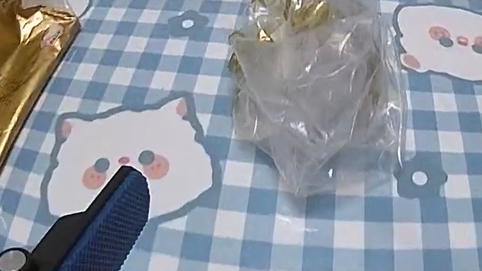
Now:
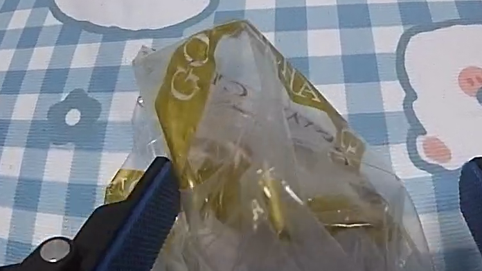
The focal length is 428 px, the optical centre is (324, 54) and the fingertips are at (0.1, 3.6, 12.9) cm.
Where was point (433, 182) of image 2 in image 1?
[408, 76]
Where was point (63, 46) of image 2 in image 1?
out of view
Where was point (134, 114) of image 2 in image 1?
[232, 25]
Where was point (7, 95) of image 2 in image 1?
[134, 9]
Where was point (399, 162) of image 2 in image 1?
[389, 64]
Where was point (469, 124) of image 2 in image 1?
[433, 52]
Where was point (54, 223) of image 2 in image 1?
[169, 76]
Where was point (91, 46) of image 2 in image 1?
out of view
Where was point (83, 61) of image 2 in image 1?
out of view
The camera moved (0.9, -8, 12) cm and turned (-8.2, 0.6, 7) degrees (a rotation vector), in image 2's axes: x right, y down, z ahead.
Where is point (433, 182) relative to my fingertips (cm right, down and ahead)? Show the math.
Same point in image 1: (408, 76)
Lens distortion: small
With the camera's turn undone = (408, 76) rotated by (8.2, -0.6, -7) degrees = (402, 5)
Disparity in y = 5 - 182 = -177 px
Pixels from centre = 5 - 54 = -49 px
Depth = (focal length * move down - pixels from centre * move ahead) / disparity = (428 * (-8) - (-49) * 12) / (-177) = (-3424 - (-588)) / (-177) = -2836 / (-177) = 16.0 cm
Right of the camera: about 4.3 cm
Down from the camera: about 5.1 cm
Offset = (right, down, depth) - fingertips = (4.3, 5.1, 16.0) - (0.1, 3.6, 12.9) = (4.2, 1.5, 3.1) cm
Is that point where the fingertips would close? no
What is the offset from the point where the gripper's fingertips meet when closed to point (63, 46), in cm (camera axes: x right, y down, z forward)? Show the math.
Same point in image 1: out of view, so can't triangulate
Estimated depth: about 19.3 cm
Right of the camera: about -13.6 cm
Down from the camera: about -0.4 cm
Offset = (right, down, depth) - fingertips = (-13.6, -0.4, 19.3) - (0.1, 3.6, 12.9) = (-13.7, -4.0, 6.4) cm
Is that point where the fingertips would close? no
